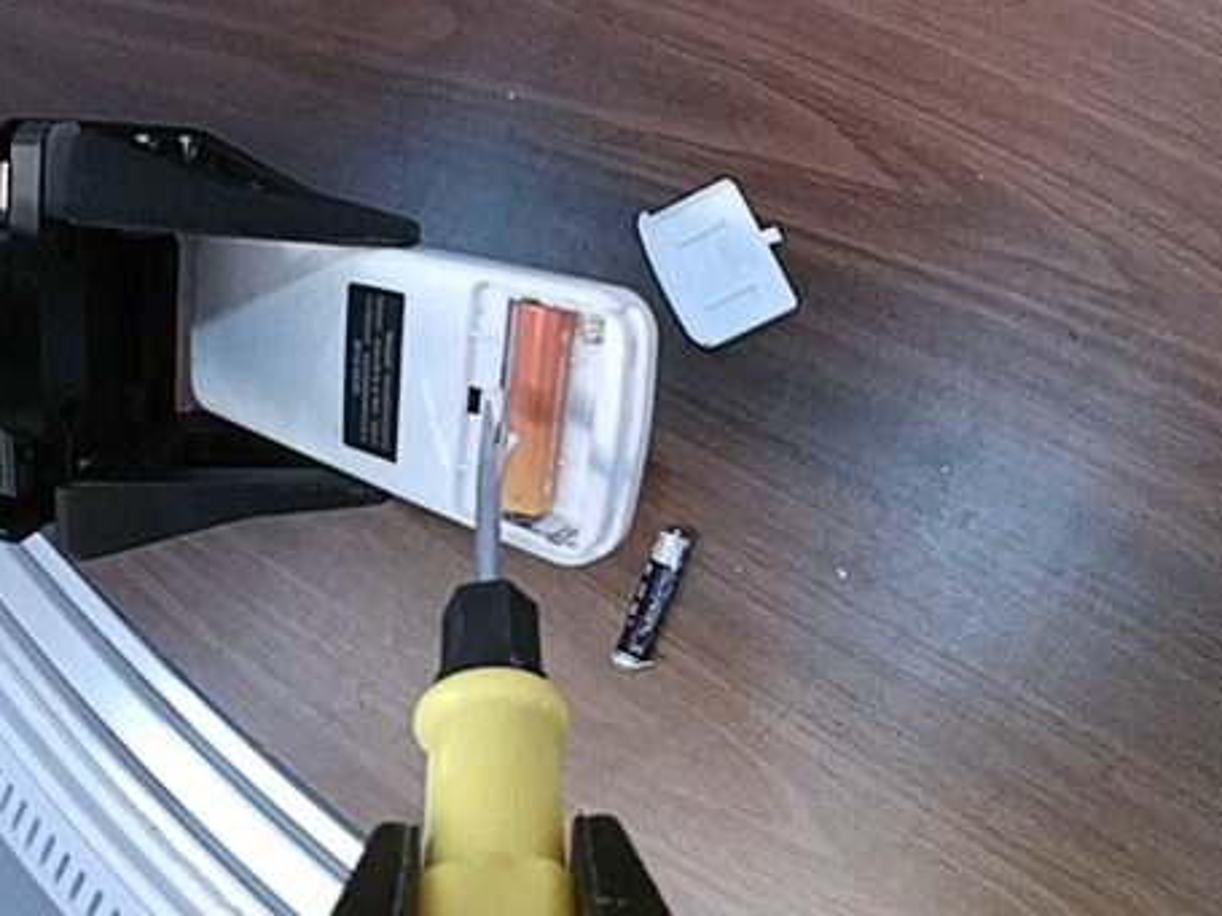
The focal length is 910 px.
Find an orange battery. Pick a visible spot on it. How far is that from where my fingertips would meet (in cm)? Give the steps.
Where the fingertips would meet: pixel (494, 861), depth ≈ 9.2 cm
Orange battery: pixel (541, 326), depth ≈ 17.2 cm
Forward = object depth − fingertip depth = 17.2 − 9.2 = 8.0 cm
Right of the fingertips ≈ 1.0 cm
Down from the fingertips ≈ -6.3 cm
Straight-line distance = √(forward² + right² + down²) = √(8.0² + 1.0² + (-6.3)²) = 10.2 cm
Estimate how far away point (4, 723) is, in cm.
34.5
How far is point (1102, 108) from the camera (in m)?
0.24
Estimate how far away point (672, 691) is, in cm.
25.3
